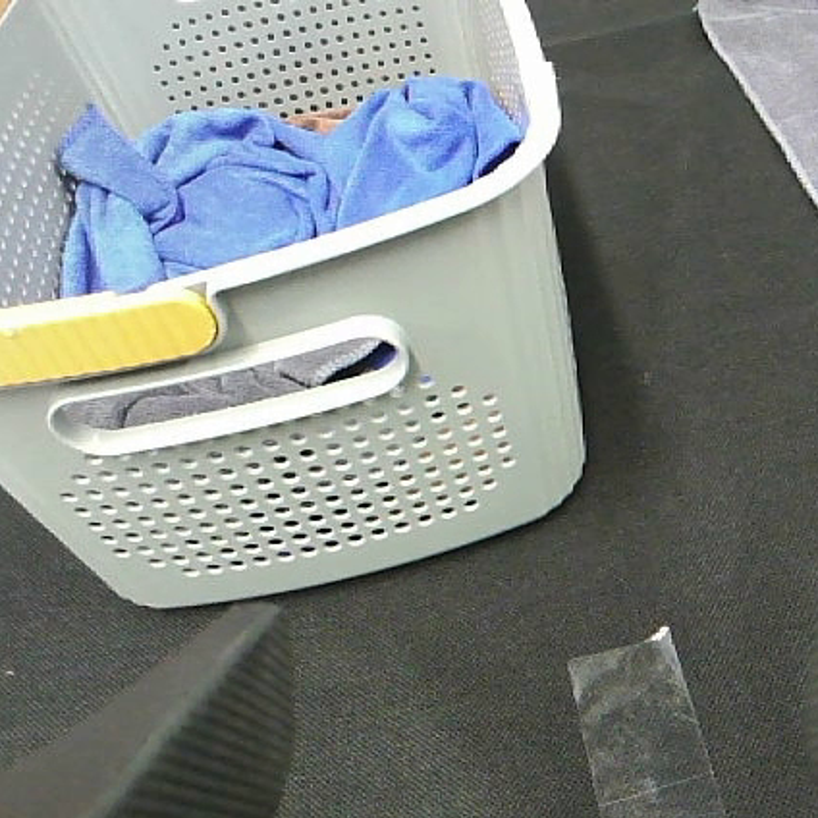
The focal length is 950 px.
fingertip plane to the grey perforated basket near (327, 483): 24 centimeters
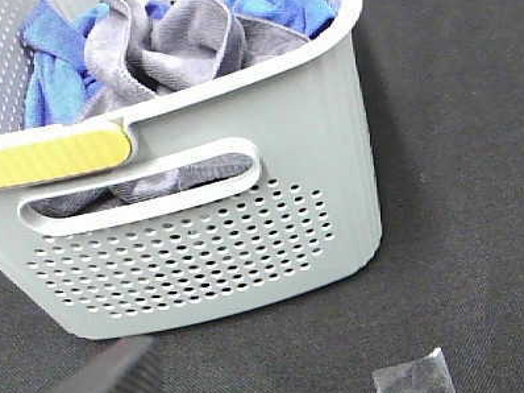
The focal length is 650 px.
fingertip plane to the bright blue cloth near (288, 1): 44 centimeters
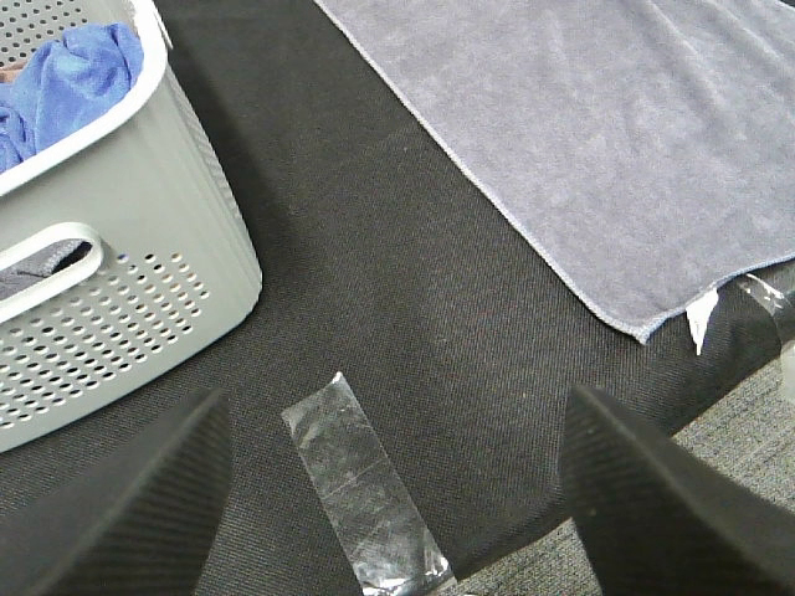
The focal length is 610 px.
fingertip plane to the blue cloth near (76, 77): 37 centimeters
